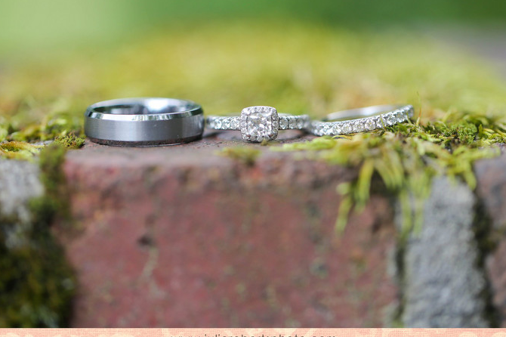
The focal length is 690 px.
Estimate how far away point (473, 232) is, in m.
0.116
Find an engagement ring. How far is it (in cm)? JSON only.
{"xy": [258, 123], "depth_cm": 13.1}
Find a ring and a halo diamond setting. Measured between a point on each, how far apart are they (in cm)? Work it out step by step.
Ring: at (144, 122), depth ≈ 12.8 cm
Halo diamond setting: at (259, 124), depth ≈ 13.1 cm
Offset in the image plane ≈ 2.1 cm
Depth offset = 13.1 − 12.8 = 0.3 cm
Straight-line distance = √(offset in the image plane² + depth offset²) = √(2.1² + 0.3²) = 2.1 cm
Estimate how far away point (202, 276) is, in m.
0.116
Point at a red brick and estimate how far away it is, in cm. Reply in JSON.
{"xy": [221, 242], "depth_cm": 11.5}
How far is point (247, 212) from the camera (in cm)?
11.3
